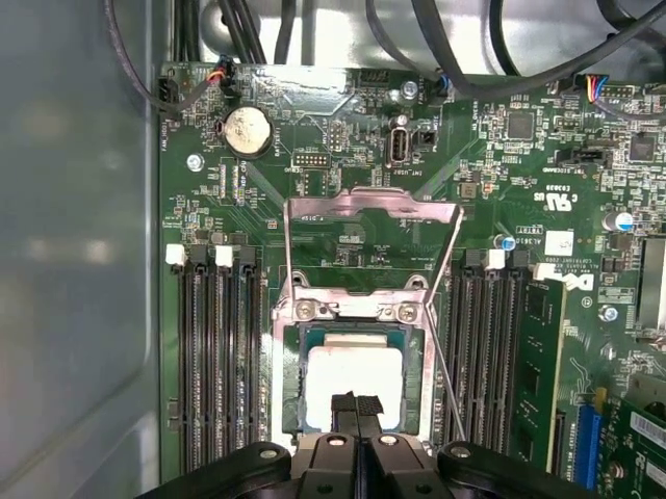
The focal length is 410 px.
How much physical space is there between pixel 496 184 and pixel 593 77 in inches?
2.24

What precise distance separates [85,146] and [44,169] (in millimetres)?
23

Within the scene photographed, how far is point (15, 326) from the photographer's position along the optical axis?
0.346 ft

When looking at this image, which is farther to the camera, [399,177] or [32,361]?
[399,177]

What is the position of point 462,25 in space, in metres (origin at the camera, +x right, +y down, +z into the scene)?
(0.063, -0.112, 0.199)

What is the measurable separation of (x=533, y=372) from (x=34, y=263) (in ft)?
0.63

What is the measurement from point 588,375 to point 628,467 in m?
0.04

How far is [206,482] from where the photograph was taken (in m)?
0.09

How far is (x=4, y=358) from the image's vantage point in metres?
0.10

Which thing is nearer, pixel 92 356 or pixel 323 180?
pixel 92 356

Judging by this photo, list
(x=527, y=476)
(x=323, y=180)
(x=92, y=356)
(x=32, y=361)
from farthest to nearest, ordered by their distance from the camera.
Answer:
(x=323, y=180) → (x=92, y=356) → (x=32, y=361) → (x=527, y=476)

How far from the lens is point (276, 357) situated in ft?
0.64

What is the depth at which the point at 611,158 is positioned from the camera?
0.19 metres

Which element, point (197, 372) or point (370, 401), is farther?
point (197, 372)

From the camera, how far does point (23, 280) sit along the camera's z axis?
10.8 centimetres

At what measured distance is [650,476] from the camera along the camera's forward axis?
0.534 feet

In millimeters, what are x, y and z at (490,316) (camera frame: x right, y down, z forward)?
(75, 29, 194)

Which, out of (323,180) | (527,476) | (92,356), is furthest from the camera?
(323,180)

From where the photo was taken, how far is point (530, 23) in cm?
19.9

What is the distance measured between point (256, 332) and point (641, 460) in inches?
6.76

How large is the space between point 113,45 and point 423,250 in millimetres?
151

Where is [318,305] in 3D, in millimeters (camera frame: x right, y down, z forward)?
(-6, 23, 190)

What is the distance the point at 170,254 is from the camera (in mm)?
173
